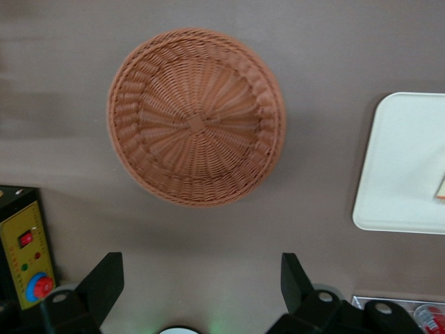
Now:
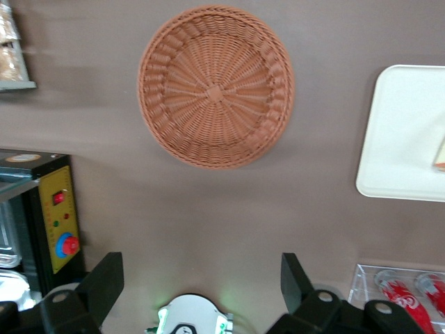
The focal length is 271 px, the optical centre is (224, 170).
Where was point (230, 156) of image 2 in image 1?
[215, 193]
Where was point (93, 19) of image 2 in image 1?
[54, 40]
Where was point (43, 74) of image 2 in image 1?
[1, 100]
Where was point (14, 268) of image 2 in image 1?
out of view
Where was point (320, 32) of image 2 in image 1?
[313, 55]
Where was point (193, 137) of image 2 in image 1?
[174, 170]
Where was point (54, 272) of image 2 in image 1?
hidden
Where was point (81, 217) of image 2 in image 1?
[56, 252]
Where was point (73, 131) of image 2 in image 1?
[40, 163]
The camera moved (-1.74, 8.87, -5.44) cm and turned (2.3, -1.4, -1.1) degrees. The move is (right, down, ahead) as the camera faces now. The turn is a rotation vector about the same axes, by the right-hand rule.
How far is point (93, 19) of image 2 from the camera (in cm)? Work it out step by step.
Same point in image 1: (54, 40)
Lens distortion: small
With the camera's turn undone = (54, 40) rotated by (-2.3, 1.4, 1.1) degrees = (68, 52)
Parallax in y = 52 − 19 = 33 px
Pixels from centre = 52 − 170 = -118 px
Depth = (focal length × move down − pixels from centre × move ahead) / parallax = (271 × 8.87 − (-118) × (-5.44)) / 33 = (2403.77 − 641.92) / 33 = 1761.85 / 33 = 53.4 cm
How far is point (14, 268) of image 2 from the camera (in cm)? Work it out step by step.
Same point in image 1: out of view, so can't triangulate
Estimated depth ≈ 58.0 cm
